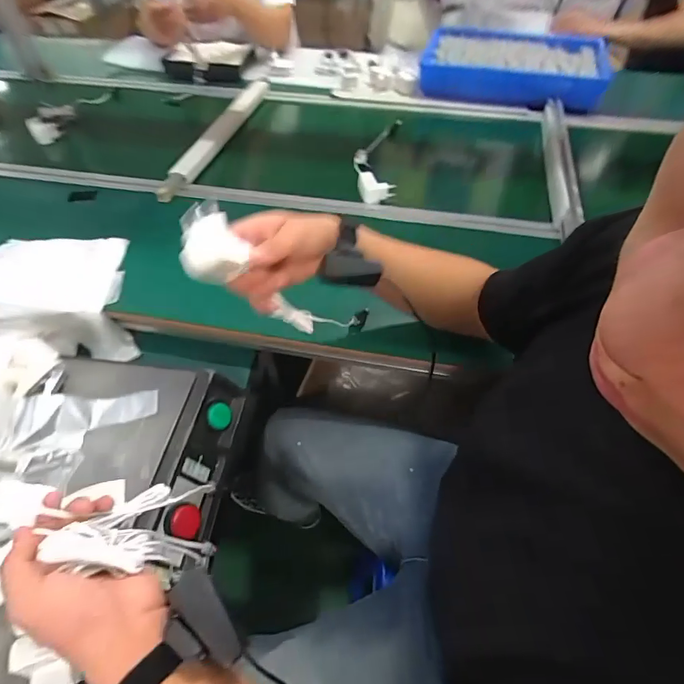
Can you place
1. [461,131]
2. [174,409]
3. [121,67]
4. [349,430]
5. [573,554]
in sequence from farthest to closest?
[121,67], [461,131], [349,430], [174,409], [573,554]

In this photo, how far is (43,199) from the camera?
0.840m

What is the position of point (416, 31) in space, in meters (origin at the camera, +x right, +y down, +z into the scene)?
(0.238, -0.991, 1.360)

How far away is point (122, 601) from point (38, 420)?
0.281 meters

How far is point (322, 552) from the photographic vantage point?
3.585 feet

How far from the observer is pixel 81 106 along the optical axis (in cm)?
105.8

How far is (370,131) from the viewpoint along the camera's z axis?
103.0 centimetres

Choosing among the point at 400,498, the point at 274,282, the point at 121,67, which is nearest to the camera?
the point at 274,282

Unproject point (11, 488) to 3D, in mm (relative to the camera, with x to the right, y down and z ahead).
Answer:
(-319, 142, 412)

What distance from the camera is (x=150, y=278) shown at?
784 mm

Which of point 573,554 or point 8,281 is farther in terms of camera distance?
point 8,281

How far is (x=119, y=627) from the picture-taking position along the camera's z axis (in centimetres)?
30.6

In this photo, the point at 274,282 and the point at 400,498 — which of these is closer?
the point at 274,282

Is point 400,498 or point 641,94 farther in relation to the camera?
point 641,94

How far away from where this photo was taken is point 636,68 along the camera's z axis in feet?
3.884

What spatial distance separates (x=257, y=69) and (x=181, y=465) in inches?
43.09

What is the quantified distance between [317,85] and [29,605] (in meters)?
1.208

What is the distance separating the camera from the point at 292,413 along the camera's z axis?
2.525 feet

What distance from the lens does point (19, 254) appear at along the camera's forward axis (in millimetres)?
703

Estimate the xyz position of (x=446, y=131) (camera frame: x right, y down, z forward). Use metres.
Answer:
(0.264, -0.533, 1.078)

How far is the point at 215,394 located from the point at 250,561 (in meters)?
0.642

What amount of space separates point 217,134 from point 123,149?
25.4 centimetres

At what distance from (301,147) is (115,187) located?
0.420 meters
